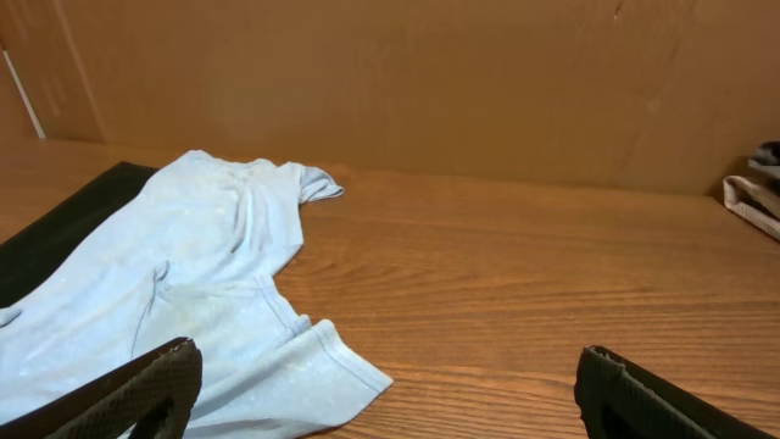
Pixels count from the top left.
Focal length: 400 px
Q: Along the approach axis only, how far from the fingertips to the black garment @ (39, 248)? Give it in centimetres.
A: Estimated 24 centimetres.
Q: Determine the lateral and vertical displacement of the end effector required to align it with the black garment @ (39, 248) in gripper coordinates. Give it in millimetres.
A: Move 326 millimetres to the left and 111 millimetres down.
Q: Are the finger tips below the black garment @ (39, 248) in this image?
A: Yes.
